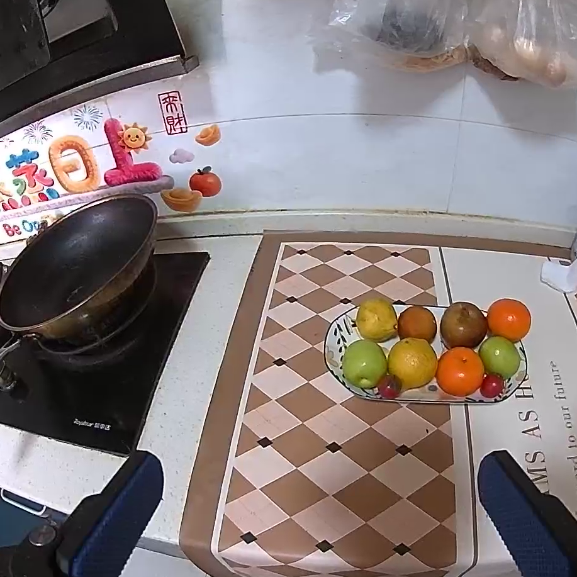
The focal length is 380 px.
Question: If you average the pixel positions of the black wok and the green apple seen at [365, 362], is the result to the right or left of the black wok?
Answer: right

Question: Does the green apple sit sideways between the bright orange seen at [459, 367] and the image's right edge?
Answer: no

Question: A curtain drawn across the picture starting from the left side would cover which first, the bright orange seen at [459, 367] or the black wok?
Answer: the black wok

